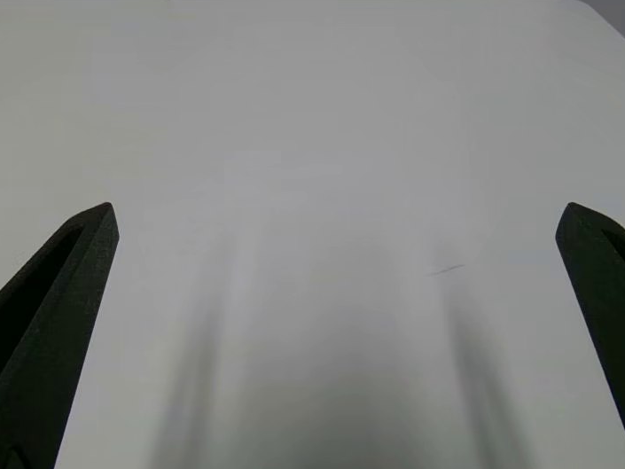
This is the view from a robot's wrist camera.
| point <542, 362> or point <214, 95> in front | Point <542, 362>. |
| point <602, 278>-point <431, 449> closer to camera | Point <602, 278>. |
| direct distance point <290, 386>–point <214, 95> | 25.0 centimetres. |
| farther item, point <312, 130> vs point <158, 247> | Point <312, 130>. |
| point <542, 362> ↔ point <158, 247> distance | 18.5 centimetres. |
